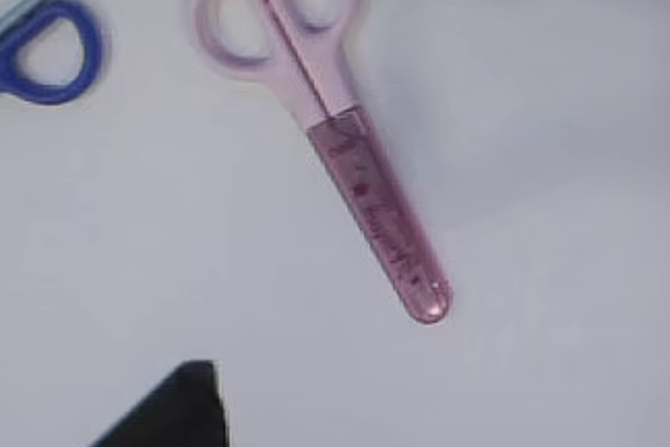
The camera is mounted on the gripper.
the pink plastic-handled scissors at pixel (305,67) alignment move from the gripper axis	Left by 3.9 cm, down by 2.3 cm
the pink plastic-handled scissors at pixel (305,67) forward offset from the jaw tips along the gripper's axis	18.7 cm
